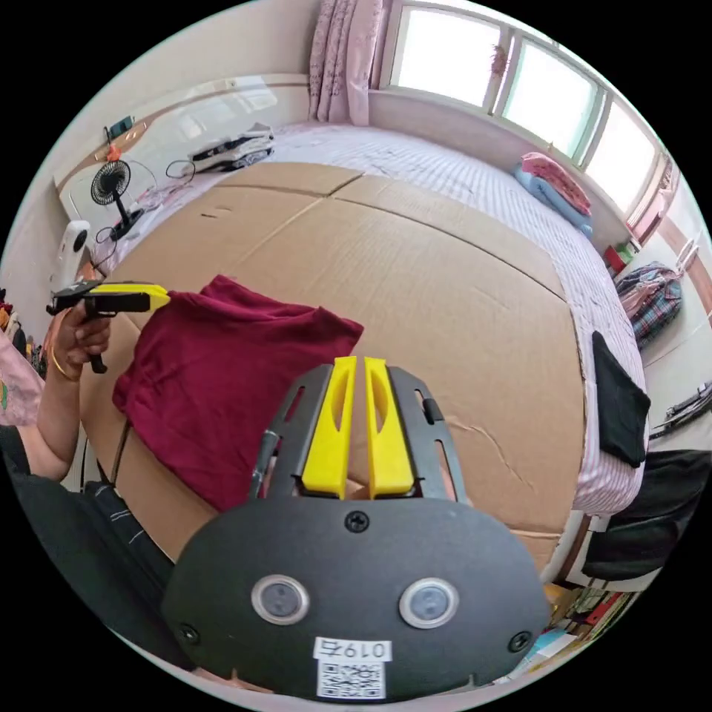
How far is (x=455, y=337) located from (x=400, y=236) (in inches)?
11.42

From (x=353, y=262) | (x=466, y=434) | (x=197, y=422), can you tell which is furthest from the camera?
(x=353, y=262)

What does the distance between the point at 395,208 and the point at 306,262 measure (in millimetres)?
348

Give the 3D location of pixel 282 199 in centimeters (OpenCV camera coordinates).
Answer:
(-23.2, -51.0, 50.6)

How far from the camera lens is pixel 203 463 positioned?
8.06 inches

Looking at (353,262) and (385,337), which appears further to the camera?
(353,262)

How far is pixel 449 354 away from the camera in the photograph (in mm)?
315

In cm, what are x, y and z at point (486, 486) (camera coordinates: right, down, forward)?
(18.7, 17.6, 23.4)

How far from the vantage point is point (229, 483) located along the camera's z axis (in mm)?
203

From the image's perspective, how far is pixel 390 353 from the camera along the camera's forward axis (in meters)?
0.307

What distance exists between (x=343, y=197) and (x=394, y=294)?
42.6 centimetres

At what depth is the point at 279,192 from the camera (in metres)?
0.530

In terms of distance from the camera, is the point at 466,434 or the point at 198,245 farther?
the point at 198,245

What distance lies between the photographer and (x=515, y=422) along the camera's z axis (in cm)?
27.4

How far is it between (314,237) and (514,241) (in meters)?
0.661

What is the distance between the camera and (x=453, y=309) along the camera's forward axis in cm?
35.5

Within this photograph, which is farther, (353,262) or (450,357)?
(353,262)

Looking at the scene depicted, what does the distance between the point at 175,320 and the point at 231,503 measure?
287 millimetres

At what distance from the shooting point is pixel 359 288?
1.170 ft

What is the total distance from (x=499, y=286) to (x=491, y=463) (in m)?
0.384

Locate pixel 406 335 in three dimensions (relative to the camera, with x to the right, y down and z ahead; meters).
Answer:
(0.078, -0.044, 0.323)

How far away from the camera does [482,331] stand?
34.1 centimetres

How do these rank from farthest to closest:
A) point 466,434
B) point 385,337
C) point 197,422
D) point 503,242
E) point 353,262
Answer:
point 503,242, point 353,262, point 385,337, point 466,434, point 197,422
